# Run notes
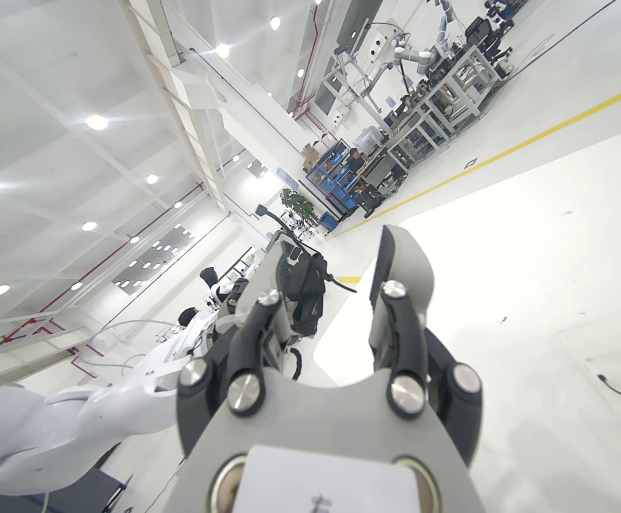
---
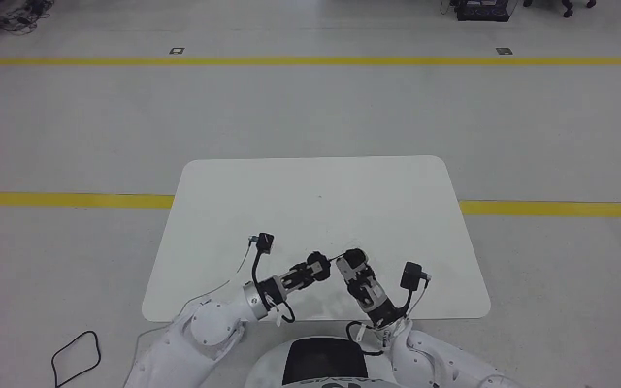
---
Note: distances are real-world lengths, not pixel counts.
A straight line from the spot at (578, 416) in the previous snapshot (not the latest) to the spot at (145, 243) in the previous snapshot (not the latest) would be eight hundred eight centimetres long.
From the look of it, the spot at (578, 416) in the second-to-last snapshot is nineteen centimetres from the camera.
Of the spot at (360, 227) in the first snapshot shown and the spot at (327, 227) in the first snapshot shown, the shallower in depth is the spot at (360, 227) in the first snapshot shown.
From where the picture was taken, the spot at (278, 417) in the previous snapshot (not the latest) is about five centimetres away.
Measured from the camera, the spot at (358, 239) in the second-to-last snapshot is three hundred seventy-eight centimetres away.
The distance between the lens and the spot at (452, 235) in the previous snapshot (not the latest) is fifty-three centimetres.
